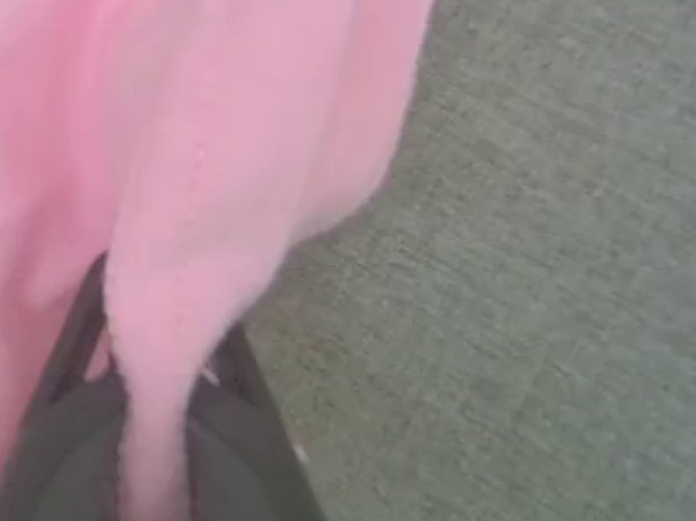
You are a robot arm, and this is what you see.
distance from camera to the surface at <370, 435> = 13.3 cm.
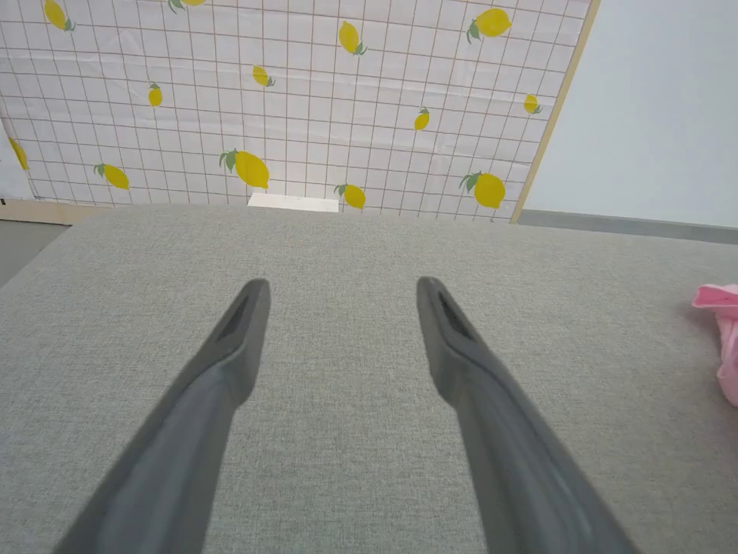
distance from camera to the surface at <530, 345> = 28.0 cm.
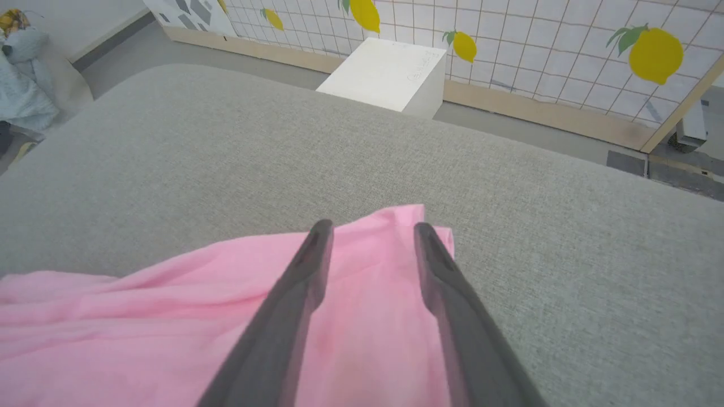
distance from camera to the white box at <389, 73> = 59.4 cm.
